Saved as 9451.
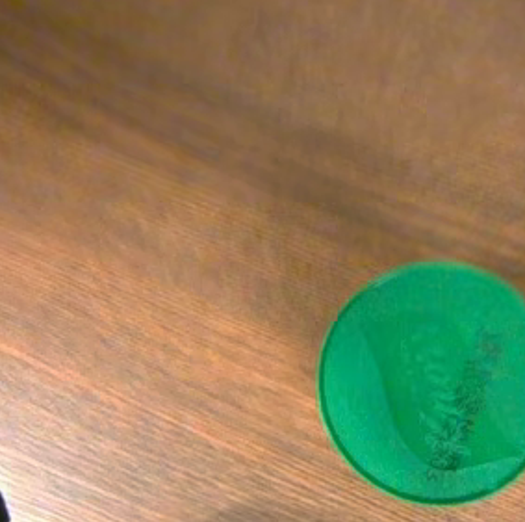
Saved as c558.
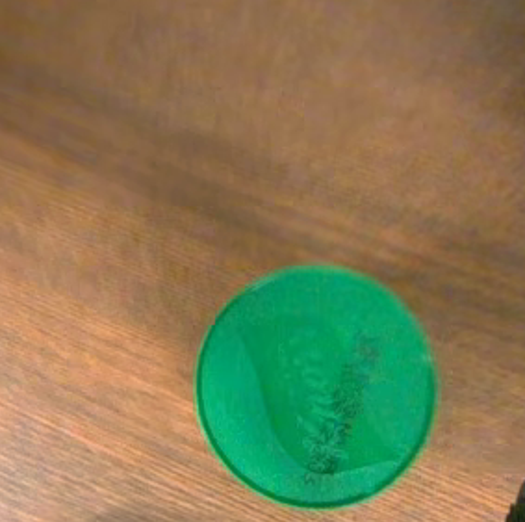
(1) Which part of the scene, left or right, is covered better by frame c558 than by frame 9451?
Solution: right
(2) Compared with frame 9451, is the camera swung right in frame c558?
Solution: yes
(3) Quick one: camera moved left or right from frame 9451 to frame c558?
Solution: right
